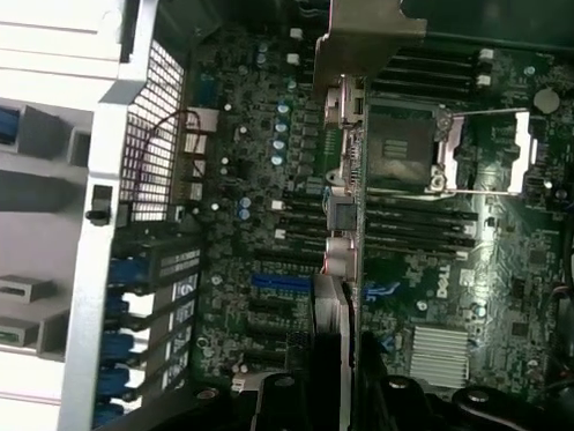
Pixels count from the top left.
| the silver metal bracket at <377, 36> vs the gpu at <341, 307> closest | silver metal bracket |
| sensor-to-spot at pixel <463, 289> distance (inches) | 13.8 |
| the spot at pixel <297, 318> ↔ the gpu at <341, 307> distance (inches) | 9.1 |
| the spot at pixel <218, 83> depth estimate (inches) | 14.5 |
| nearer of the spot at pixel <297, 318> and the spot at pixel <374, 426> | spot at pixel <374, 426> |
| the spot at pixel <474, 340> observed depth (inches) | 13.8 |
